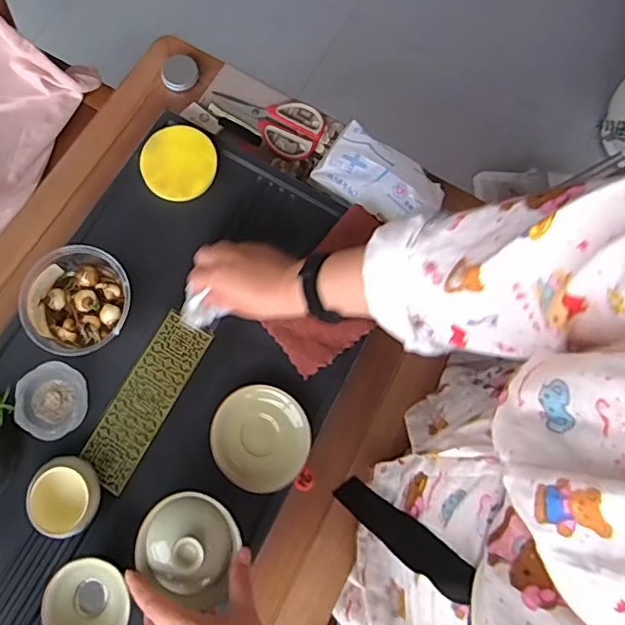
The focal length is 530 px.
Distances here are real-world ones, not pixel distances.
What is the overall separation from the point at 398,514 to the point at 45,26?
223.7cm

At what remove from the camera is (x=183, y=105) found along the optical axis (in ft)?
2.380

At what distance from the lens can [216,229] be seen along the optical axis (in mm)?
650

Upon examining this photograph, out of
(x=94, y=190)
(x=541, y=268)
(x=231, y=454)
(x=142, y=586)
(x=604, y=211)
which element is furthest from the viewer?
(x=94, y=190)

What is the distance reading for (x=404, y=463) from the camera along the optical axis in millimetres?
576

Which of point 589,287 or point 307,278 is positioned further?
point 307,278

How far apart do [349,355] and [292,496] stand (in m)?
0.175

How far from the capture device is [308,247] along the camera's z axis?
0.670 m

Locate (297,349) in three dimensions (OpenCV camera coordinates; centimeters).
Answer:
(-2.4, 3.6, 64.2)

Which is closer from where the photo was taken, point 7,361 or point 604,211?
point 604,211

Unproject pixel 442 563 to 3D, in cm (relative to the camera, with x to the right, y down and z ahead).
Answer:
(7.7, 15.6, 41.3)

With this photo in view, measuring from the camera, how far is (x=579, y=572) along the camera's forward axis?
0.278 meters

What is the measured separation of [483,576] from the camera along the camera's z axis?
0.351 metres

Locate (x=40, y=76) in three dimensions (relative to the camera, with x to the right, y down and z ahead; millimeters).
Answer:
(-536, -463, 898)

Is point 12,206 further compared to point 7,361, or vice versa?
point 12,206

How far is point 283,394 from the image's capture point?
2.017ft

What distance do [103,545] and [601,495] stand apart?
492 millimetres

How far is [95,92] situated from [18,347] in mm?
669

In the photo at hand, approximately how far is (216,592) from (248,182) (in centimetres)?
44.3

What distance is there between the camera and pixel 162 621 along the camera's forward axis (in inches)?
19.41

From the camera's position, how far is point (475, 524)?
0.423m

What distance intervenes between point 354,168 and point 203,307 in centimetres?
26.0

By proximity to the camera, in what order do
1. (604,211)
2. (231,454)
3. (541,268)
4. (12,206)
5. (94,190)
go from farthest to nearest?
(12,206) → (94,190) → (231,454) → (541,268) → (604,211)
